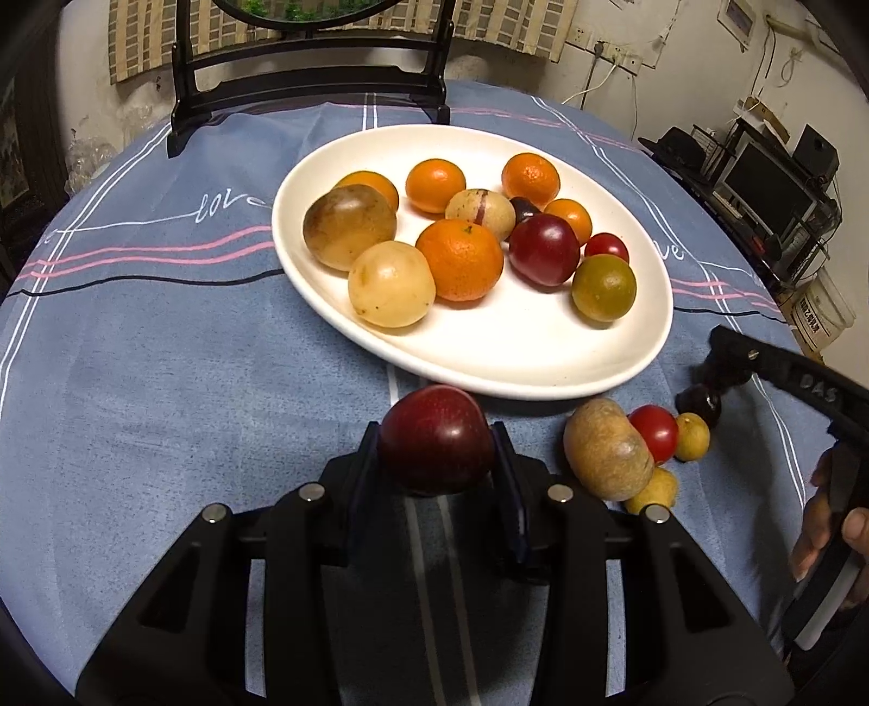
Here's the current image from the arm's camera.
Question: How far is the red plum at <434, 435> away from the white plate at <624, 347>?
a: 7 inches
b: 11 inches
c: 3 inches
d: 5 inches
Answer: d

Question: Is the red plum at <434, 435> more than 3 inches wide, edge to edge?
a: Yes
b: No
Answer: b

